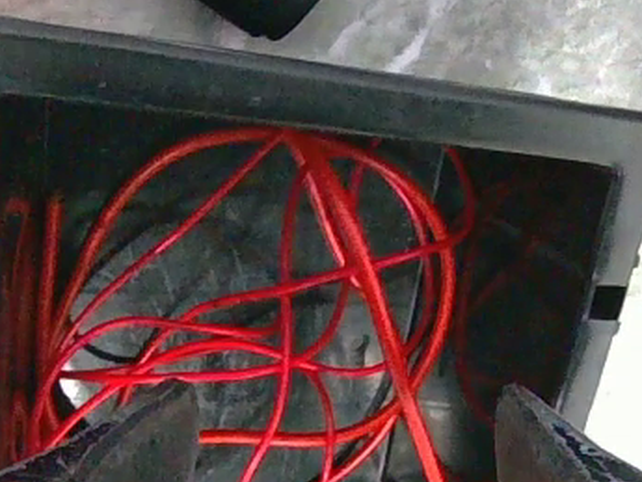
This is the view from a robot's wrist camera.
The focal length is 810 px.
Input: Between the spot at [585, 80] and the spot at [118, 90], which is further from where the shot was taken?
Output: the spot at [585, 80]
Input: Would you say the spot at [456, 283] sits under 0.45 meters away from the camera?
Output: yes
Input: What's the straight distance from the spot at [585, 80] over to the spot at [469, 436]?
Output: ~0.102 meters
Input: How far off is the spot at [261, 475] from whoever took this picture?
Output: ~0.229 meters
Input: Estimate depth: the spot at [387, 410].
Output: ~0.224 meters
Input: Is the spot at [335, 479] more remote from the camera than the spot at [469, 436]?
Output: yes
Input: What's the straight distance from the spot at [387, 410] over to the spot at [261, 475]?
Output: ~0.041 meters
